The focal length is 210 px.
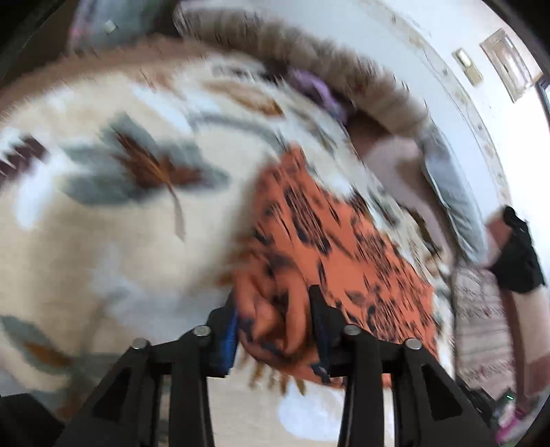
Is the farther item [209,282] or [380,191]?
[380,191]

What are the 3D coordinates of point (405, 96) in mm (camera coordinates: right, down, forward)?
(298, -319, 332)

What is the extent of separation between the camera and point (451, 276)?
64.6 cm

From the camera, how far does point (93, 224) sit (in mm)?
108

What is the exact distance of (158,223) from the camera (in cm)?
14.0

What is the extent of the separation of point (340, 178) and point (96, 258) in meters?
0.406

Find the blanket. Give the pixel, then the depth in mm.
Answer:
(103, 241), 109 mm

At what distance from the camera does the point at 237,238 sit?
181 millimetres

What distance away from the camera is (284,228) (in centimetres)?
16.8

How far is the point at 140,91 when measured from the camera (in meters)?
0.187

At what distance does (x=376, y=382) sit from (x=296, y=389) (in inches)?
4.95

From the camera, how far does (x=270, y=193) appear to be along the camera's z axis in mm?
187

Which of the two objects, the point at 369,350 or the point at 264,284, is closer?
the point at 369,350

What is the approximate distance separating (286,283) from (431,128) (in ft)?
2.859

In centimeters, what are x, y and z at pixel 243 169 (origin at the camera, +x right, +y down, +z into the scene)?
(-3.5, -7.6, 23.0)

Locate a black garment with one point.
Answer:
[517,254]

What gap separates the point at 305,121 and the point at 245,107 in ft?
0.574

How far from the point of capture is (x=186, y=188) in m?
0.170

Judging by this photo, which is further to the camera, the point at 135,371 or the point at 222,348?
the point at 222,348
